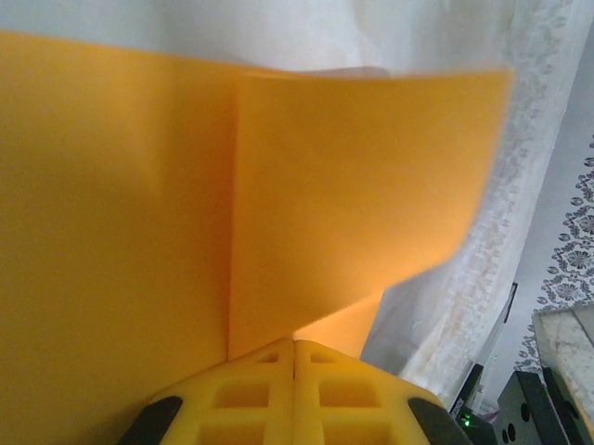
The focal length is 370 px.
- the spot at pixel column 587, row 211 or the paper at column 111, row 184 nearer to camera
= paper at column 111, row 184
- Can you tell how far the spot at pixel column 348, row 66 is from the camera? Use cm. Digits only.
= 8.3
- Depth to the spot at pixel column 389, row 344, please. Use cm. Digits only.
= 16.5
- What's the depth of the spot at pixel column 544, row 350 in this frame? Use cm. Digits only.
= 10.4
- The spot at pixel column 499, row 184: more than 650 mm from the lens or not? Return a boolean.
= False
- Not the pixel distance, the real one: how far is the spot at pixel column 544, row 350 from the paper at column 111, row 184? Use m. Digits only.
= 0.119
